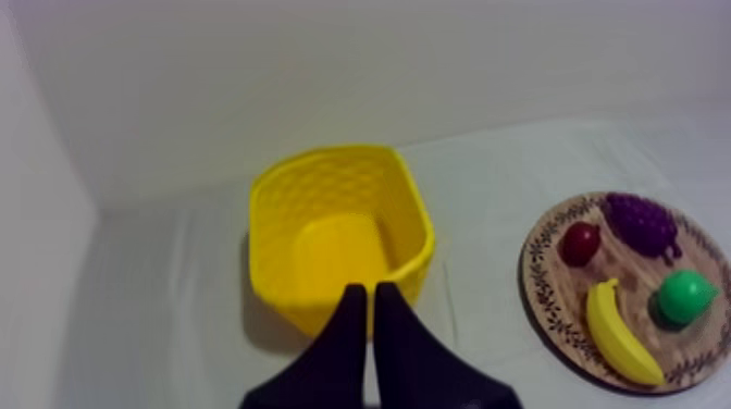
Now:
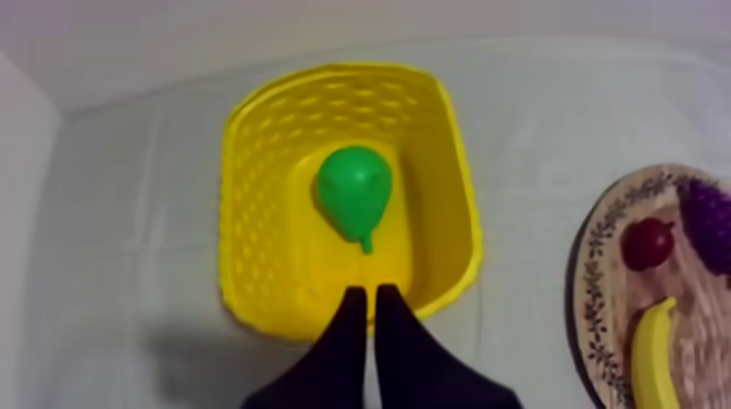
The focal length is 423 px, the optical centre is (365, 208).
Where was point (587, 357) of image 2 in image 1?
[548, 329]
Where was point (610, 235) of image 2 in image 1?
[548, 245]
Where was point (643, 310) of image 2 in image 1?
[589, 289]
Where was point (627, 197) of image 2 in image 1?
[557, 219]
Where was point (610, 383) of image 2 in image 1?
[575, 346]
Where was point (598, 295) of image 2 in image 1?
[547, 286]
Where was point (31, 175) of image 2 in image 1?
[73, 252]
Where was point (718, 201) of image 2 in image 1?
[632, 201]
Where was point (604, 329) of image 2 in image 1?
[558, 308]
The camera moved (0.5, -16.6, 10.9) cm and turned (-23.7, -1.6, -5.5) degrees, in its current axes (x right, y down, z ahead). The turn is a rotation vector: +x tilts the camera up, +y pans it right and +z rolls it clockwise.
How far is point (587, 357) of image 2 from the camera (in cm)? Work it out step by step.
In image 1: (548, 329)
Lens distortion: too large to triangulate
Depth ≈ 33.6 cm
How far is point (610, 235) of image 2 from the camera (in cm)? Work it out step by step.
In image 1: (548, 245)
Lens distortion: too large to triangulate
Depth ≈ 38.3 cm
